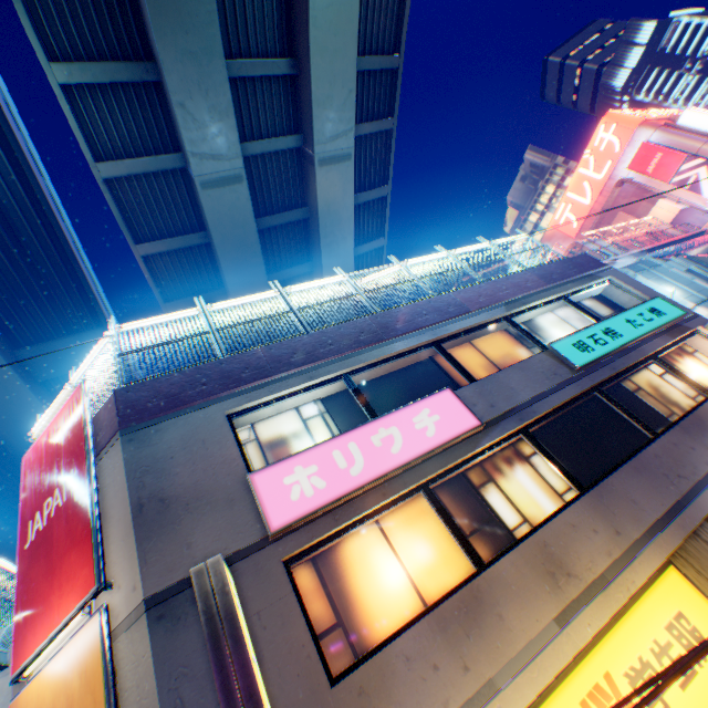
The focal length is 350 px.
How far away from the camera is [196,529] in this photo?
18.1ft

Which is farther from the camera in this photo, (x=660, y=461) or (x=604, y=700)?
(x=660, y=461)

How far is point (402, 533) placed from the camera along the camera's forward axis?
636cm

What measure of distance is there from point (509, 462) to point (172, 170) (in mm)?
17117

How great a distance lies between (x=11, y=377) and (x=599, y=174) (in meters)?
55.3

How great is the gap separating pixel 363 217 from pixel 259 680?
72.1 feet

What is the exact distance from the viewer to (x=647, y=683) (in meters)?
2.63

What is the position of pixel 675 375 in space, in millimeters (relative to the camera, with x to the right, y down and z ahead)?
(9234, 620, 10172)

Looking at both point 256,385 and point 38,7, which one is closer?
point 256,385

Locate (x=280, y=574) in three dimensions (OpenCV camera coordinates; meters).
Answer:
(-1.08, 3.24, 5.19)

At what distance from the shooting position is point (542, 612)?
5.18 meters

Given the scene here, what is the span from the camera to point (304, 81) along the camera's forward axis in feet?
48.5

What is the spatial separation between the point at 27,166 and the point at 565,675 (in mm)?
21419

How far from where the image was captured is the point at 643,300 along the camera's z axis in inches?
472

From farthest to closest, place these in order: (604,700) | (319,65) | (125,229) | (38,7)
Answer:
1. (125,229)
2. (319,65)
3. (38,7)
4. (604,700)

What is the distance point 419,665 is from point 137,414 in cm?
620

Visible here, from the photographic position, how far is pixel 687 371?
10.4m

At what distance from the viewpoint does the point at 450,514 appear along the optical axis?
668 centimetres

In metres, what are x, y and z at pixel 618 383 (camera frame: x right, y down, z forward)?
(7.31, 0.81, 9.77)

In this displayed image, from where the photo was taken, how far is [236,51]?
45.3ft

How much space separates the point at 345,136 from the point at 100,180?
10562 millimetres

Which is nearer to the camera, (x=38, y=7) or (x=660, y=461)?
(x=660, y=461)

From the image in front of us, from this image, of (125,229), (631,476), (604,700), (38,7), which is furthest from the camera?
(125,229)
